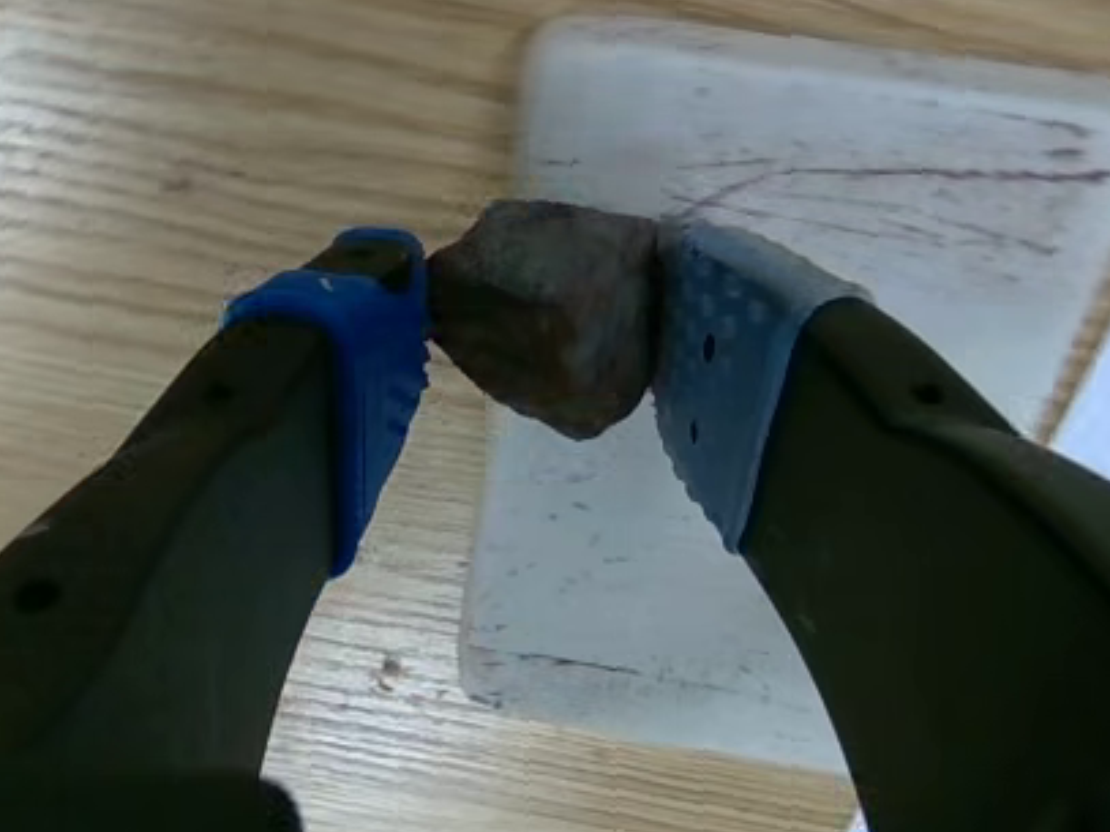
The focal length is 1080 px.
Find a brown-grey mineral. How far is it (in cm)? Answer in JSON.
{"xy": [552, 312], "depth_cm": 12.4}
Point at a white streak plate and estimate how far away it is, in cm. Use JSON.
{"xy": [879, 235], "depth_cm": 10.9}
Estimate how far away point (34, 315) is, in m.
0.148
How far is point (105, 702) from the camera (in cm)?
7.2
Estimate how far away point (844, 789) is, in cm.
16.8
